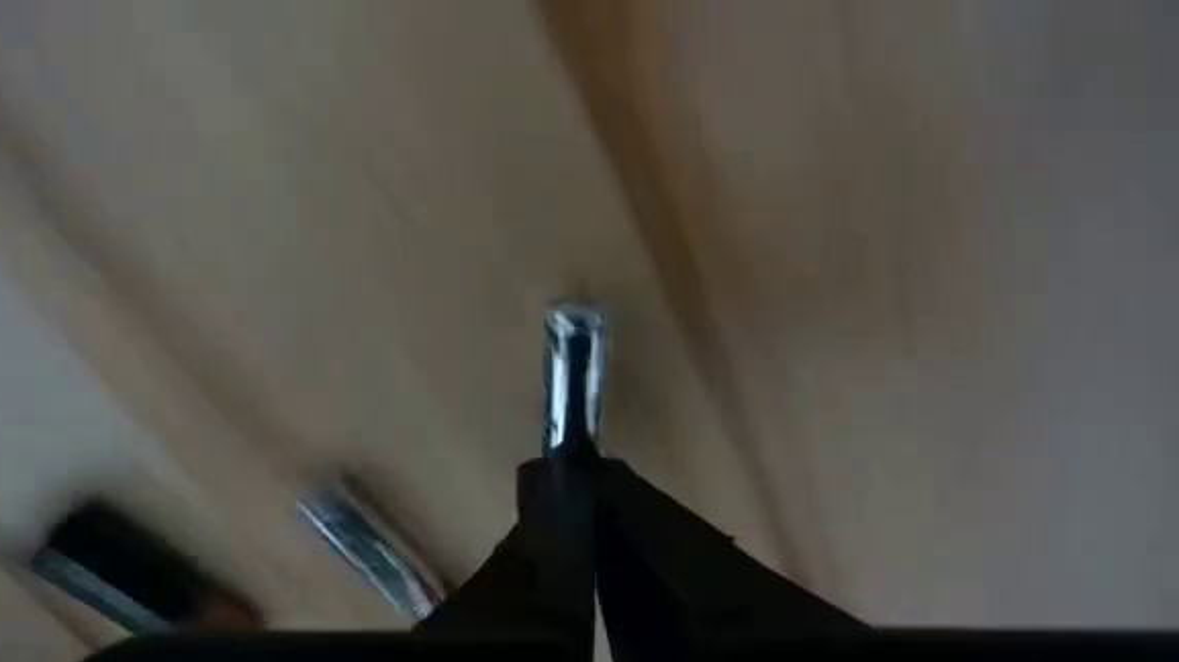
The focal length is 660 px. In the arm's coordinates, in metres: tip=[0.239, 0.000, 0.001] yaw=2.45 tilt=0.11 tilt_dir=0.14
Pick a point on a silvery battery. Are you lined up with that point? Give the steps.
Silvery battery: pixel (573, 376)
Where the gripper would land: (590, 460)
Error right in the picture ≈ -0.003 m
Error up in the picture ≈ 0.018 m
Picture right, in the arm's axes = (cos(yaw), sin(yaw)) = (cos(2.45), sin(2.45)) = (-0.770, 0.638)
Picture up, in the arm's axes = (-sin(yaw), cos(yaw)) = (-0.638, -0.770)
Move = error right · picture right + error up · picture up = -0.003 · (-0.770, 0.638) + 0.018 · (-0.638, -0.770) = (-0.009, -0.016) m
New position = tip + move = (0.239, 0.000) + (-0.009, -0.016) = (0.230, -0.016) m
Length of the move = √((-0.009)² + (-0.016)²) = 0.018 m
Lined up (within 0.02 m)? 0.018 < 0.02, so yes
